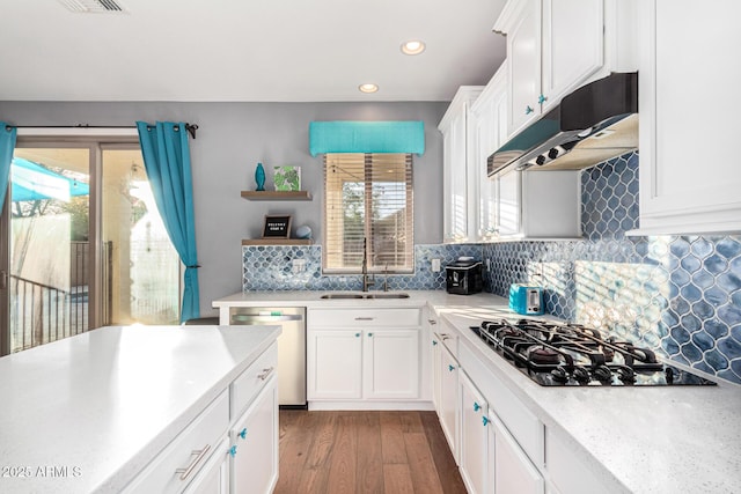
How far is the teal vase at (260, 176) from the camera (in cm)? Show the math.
Edge pixels: (260, 162), (260, 191)
Physical size ≈ 25.7 cm
Apparent size = 191 - 162 = 29 px
Focal length ≈ 370 px
Distance = focal length · physical size / apparent size = 370 · 25.7 / 29 = 327.9 cm
